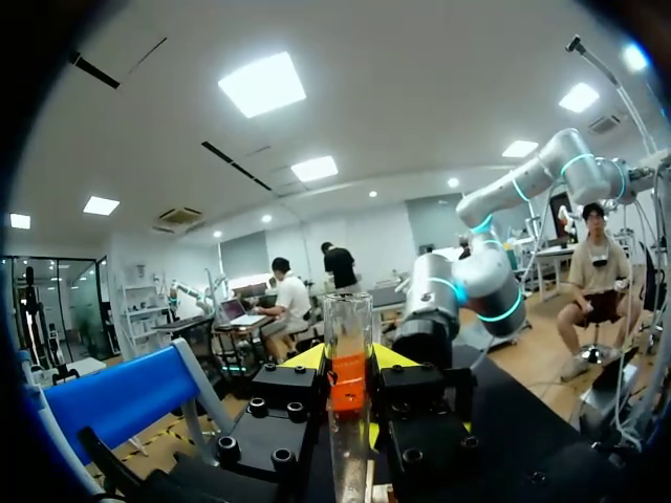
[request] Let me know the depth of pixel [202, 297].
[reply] Pixel [202, 297] sits about 231.8 cm away.
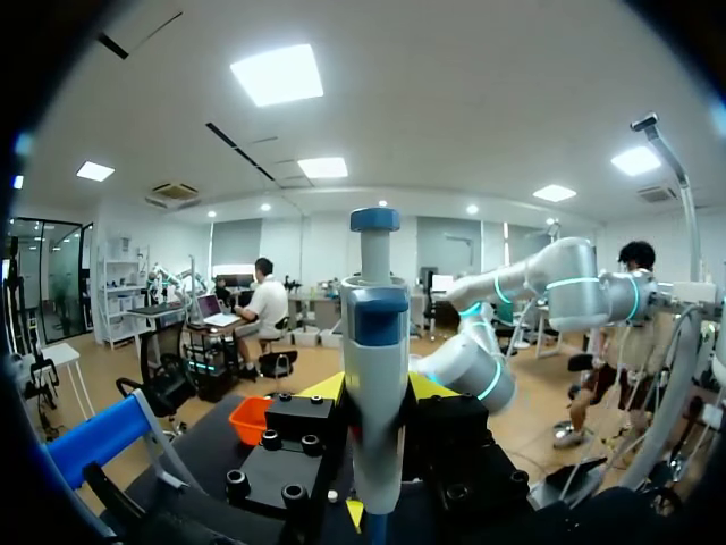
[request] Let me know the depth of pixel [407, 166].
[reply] Pixel [407, 166] sits about 297.7 cm away.
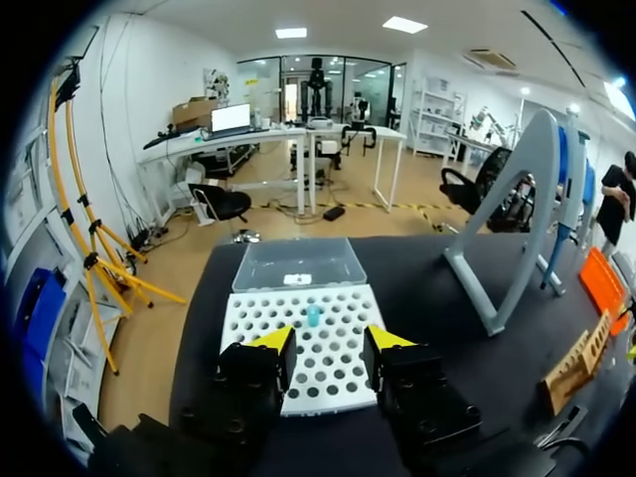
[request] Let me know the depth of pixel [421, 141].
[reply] Pixel [421, 141] sits about 375.1 cm away.
